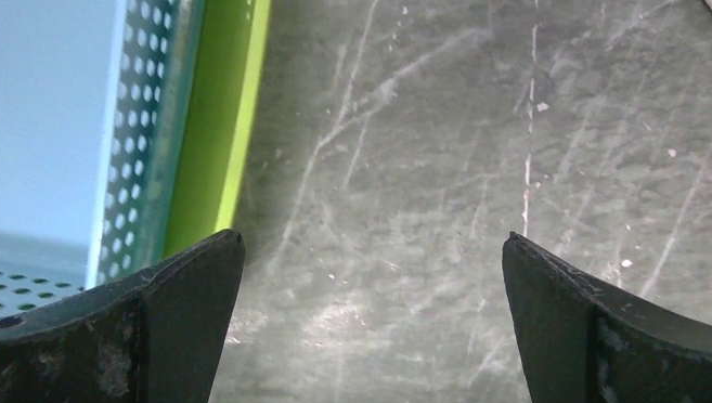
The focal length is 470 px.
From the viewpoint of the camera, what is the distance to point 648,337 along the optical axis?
0.07 meters

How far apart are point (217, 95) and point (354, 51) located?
0.12m

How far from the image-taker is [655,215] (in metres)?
0.35

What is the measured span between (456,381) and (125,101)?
1.000 ft

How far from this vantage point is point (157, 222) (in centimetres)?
27.2

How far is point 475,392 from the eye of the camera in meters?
0.37

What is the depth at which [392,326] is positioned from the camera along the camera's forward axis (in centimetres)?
36.8

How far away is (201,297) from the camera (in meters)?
0.12

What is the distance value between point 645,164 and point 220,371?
371 millimetres

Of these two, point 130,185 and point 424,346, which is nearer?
point 130,185

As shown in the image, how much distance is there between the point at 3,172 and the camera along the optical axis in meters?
0.34

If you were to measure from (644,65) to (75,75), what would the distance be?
0.41 m

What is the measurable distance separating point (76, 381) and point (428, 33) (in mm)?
329

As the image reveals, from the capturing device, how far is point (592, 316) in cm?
8.1

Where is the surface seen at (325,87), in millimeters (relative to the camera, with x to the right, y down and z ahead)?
(-22, -87, 354)

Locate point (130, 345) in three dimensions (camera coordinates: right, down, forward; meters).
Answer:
(-0.041, 0.026, 0.090)

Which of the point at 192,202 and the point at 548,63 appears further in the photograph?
the point at 548,63

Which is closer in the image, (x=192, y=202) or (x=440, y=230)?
(x=192, y=202)

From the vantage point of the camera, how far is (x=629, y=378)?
0.224 feet

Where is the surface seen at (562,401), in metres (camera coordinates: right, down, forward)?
(0.043, 0.042, 0.096)

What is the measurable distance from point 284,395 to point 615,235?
0.29m

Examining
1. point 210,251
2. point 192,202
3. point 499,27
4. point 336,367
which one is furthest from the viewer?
point 336,367

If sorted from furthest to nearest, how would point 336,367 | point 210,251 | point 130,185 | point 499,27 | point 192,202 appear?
point 336,367 > point 499,27 > point 192,202 > point 130,185 > point 210,251
